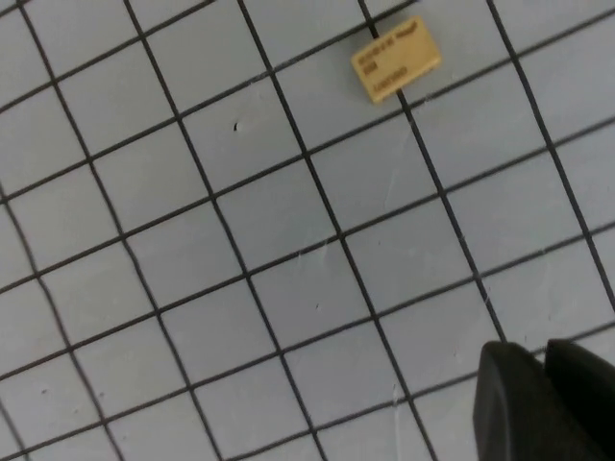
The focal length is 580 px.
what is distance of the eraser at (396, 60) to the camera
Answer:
26.5 cm
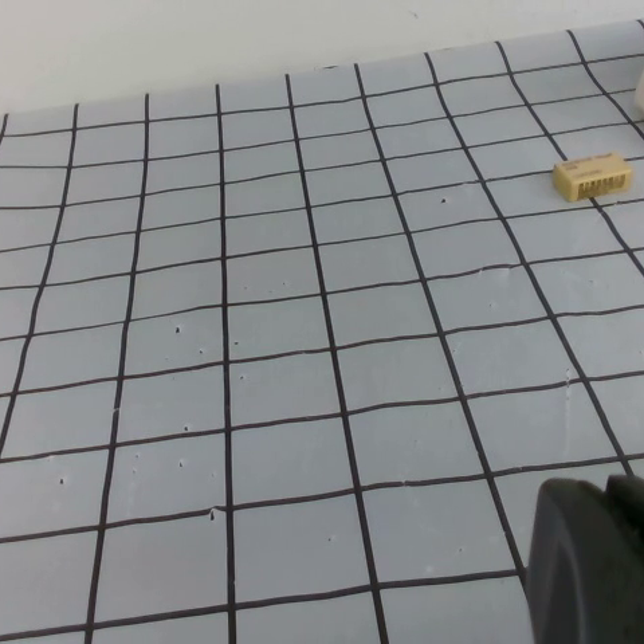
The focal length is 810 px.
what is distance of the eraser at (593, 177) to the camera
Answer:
42.5 cm
